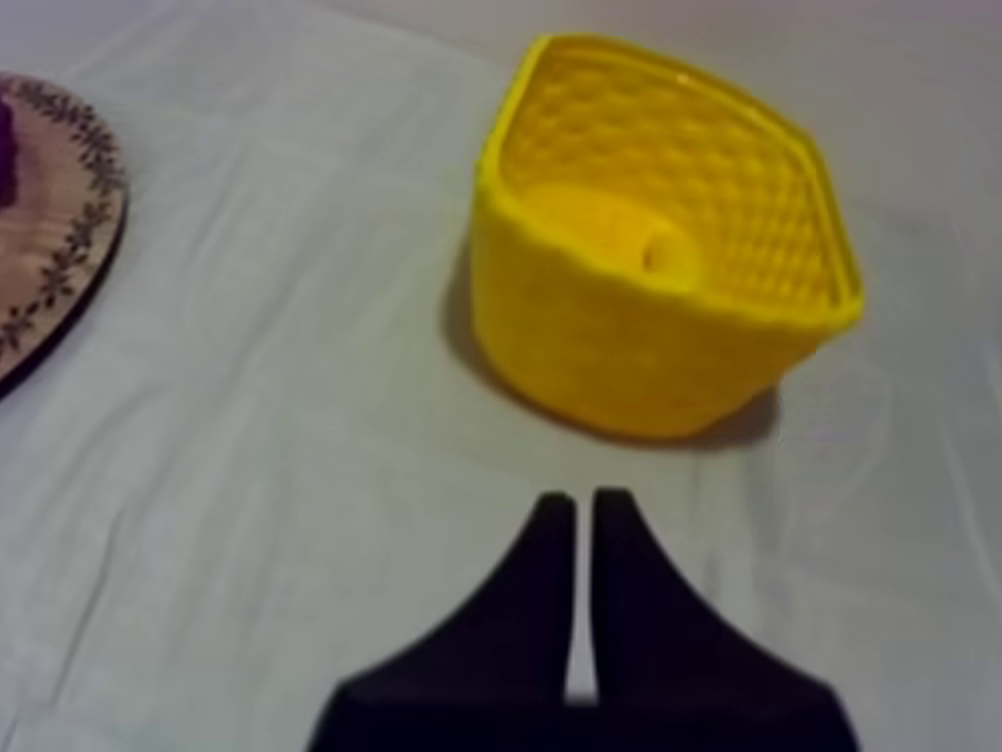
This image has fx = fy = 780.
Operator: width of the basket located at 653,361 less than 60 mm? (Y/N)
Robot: N
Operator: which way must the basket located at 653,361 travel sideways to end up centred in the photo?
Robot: left
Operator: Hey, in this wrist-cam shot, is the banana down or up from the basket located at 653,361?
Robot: up
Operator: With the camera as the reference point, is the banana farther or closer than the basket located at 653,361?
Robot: farther
